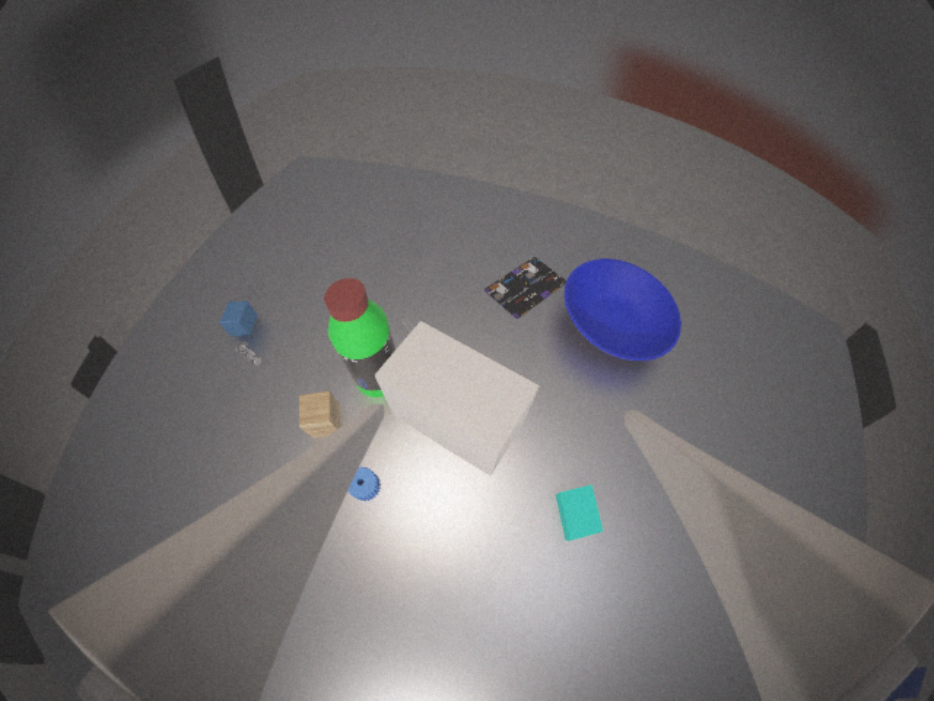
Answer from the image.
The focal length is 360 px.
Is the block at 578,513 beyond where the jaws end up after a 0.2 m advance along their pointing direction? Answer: Nope
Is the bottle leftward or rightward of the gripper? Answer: left
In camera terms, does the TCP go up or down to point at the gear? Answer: down
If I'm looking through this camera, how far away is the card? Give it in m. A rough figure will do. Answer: 0.40
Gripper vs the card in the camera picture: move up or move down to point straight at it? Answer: up
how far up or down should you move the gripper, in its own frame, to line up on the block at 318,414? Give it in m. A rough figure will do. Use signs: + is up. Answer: -0.07
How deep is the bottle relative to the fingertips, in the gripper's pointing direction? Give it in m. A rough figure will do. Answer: 0.13
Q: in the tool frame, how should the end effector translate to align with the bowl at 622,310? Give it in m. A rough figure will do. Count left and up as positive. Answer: [-0.15, +0.01]
